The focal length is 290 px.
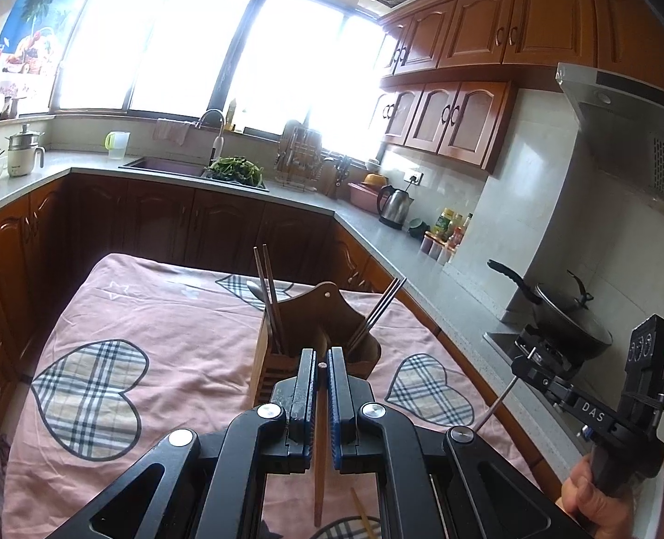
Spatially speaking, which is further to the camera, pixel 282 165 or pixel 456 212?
pixel 282 165

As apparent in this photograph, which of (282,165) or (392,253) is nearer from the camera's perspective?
(392,253)

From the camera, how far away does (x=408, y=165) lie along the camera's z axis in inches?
72.76

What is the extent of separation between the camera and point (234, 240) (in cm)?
137.3

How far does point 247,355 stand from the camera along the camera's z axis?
43.3 centimetres

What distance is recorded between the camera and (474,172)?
3.900ft

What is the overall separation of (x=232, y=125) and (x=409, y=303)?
151.0 cm

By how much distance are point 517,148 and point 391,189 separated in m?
0.827

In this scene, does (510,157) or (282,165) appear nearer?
(510,157)

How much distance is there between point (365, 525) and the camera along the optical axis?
0.762ft

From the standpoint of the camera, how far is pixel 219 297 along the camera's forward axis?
1.806 ft

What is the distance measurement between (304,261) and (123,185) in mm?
1021

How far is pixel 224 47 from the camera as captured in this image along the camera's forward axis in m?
1.433

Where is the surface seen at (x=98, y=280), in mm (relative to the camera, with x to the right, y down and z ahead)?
(-459, 16, 427)

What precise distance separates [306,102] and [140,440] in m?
2.118

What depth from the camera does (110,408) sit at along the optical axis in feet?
0.791

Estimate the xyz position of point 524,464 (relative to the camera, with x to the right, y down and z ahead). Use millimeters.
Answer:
(373, 361, 356)

